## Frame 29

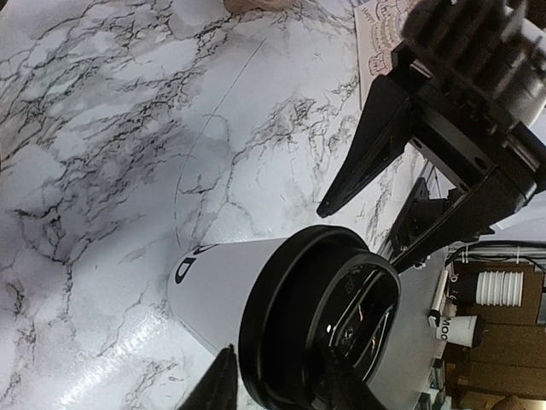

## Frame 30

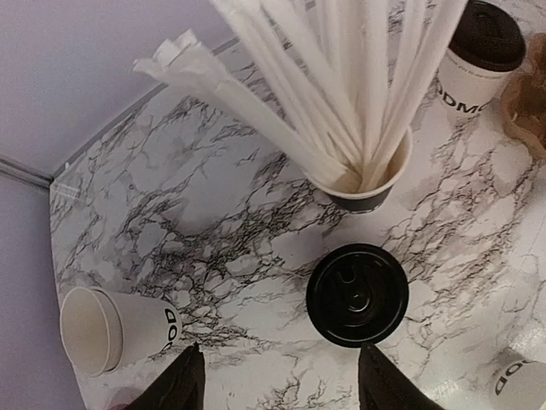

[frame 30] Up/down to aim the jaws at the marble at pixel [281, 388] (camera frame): down
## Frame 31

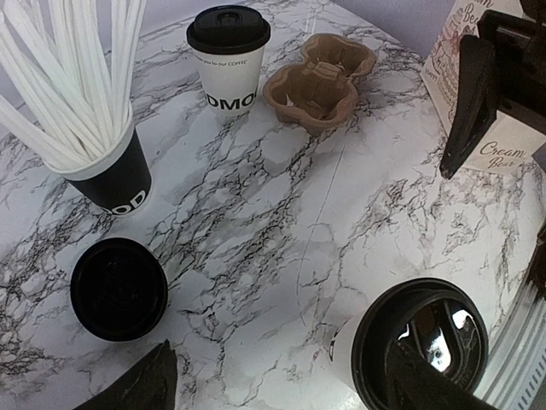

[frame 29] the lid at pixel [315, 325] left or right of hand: right
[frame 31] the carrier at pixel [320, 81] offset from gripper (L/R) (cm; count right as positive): 5
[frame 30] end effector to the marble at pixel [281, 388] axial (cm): 10
